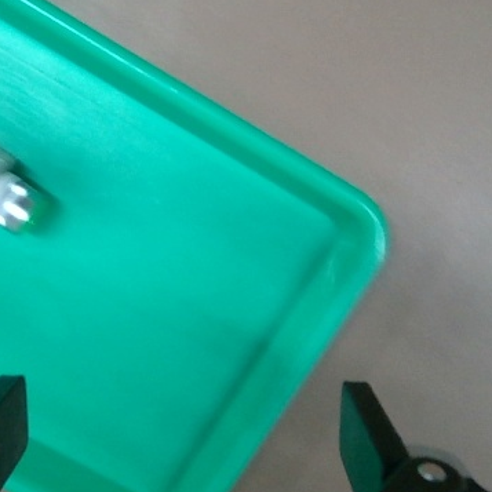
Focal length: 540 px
**Hey, is the hand aimed at the green tray at (203, 259) to within about 0.9 cm? Return a boolean.**
false

**What's the distance to the green tray at (203, 259) from the camera position?**
That's 31.0 cm.

